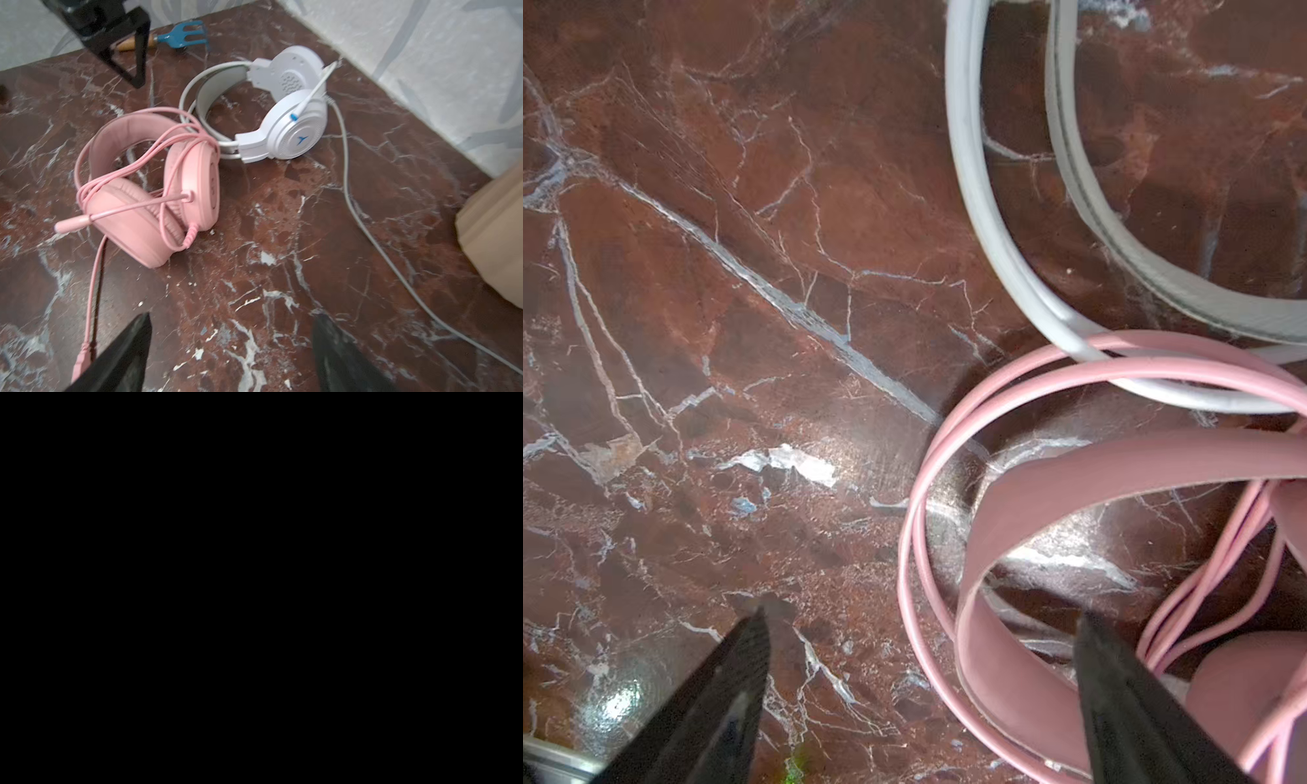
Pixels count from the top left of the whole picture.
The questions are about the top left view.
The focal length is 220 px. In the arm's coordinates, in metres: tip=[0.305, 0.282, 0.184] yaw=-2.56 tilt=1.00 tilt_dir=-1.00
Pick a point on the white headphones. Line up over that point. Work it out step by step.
White headphones: at (282, 111)
Where the gripper would land: (224, 331)
Gap right in the picture ≈ 0.072 m
Gap up in the picture ≈ 0.216 m
Picture right, in the arm's axes = (cos(yaw), sin(yaw)) = (cos(-2.56), sin(-2.56)) = (-0.836, -0.549)
Picture up, in the arm's axes = (-sin(yaw), cos(yaw)) = (0.549, -0.836)
Move = gap right × picture right + gap up × picture up = 0.072 × (-0.836, -0.549) + 0.216 × (0.549, -0.836) = (0.058, -0.220) m
New position = tip + move = (0.305, 0.282) + (0.058, -0.220) = (0.363, 0.062) m
Distance to move = √(0.058² + (-0.220)²) = 0.228 m
Lined up already (within 0.02 m)? 0.228 ≥ 0.02, so no
